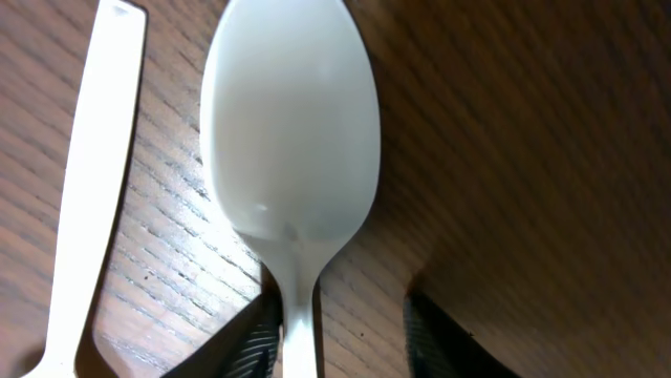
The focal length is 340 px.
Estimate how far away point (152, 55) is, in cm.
6.6
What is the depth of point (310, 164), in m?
0.072
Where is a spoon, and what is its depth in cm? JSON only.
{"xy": [291, 137], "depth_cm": 7.0}
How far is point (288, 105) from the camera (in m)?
0.067
